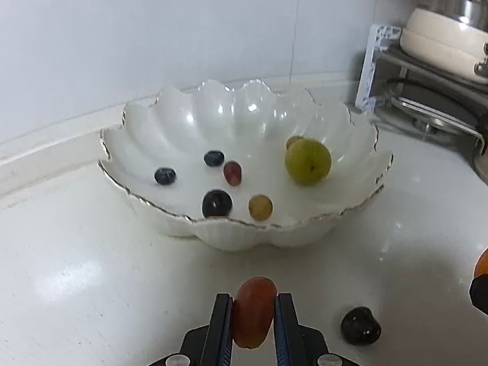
(1) The green round fruit at (308, 160): how wide? Reply in plain English.
Solution: The green round fruit at (308, 160) measures 48 mm across.
(2) Where along the depth axis is the small red oblong fruit at (251, 319), counting from the camera? Reply in plain English.
Solution: From the lens, the small red oblong fruit at (251, 319) is about 111 mm away.
(3) Which one is farther, camera-wise: the green round fruit at (308, 160) or the white scalloped bowl at (249, 123)? Reply in plain English.
Solution: Between the green round fruit at (308, 160) and the white scalloped bowl at (249, 123), the object deeper in the scene is the white scalloped bowl.
